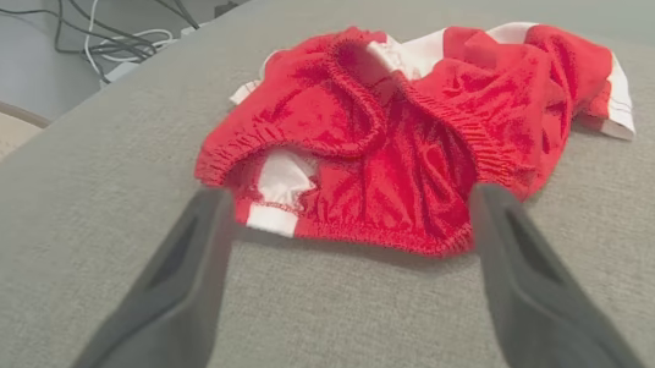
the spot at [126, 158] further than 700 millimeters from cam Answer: Nope
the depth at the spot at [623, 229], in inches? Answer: 11.3 inches
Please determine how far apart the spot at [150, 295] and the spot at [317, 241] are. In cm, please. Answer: 19.5 centimeters
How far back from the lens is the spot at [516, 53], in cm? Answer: 30.1 centimeters
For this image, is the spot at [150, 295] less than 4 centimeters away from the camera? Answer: Nope
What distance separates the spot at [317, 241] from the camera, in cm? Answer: 27.8 centimeters
